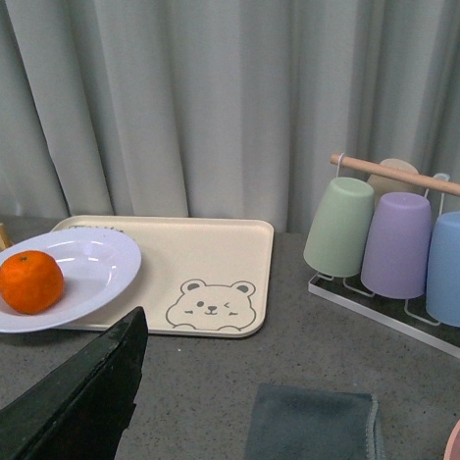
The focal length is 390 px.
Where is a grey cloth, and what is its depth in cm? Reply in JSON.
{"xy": [298, 423], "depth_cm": 36.4}
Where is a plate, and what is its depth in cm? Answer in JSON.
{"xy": [97, 259], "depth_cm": 60.3}
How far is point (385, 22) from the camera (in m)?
0.559
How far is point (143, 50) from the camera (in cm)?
54.1
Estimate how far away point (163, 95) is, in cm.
58.2
